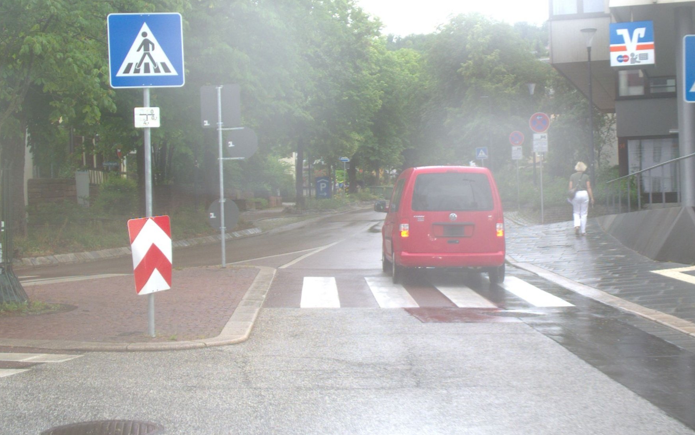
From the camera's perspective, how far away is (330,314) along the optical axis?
16366 mm

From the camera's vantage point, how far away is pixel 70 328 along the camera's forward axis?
14627 mm

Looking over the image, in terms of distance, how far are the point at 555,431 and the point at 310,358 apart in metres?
4.18

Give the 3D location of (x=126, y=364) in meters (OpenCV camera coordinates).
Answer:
(-2.15, 1.42, 13.18)

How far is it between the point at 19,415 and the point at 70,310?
7.32 m

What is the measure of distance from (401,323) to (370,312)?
1.31m

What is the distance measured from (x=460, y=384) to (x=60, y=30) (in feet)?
24.7

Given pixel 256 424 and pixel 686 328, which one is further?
pixel 686 328

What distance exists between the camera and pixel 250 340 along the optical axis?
1350cm

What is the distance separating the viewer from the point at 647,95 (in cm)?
5288

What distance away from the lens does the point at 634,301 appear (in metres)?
17.8

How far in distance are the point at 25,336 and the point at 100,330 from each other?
72 cm

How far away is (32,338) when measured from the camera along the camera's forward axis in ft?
44.8

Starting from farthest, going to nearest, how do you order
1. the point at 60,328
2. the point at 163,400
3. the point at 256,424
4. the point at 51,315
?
the point at 51,315, the point at 60,328, the point at 163,400, the point at 256,424

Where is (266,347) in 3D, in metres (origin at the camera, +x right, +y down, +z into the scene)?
(-0.79, 1.26, 13.19)

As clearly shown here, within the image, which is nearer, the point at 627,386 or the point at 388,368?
the point at 627,386

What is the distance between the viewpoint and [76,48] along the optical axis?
15396mm

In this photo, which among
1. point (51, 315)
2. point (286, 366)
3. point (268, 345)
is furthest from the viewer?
point (51, 315)

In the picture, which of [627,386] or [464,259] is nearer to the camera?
[627,386]

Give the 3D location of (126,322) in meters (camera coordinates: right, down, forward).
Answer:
(-2.48, 1.18, 15.22)

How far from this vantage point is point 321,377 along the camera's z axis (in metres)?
11.2

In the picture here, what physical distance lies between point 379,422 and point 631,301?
965cm

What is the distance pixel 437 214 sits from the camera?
1999cm
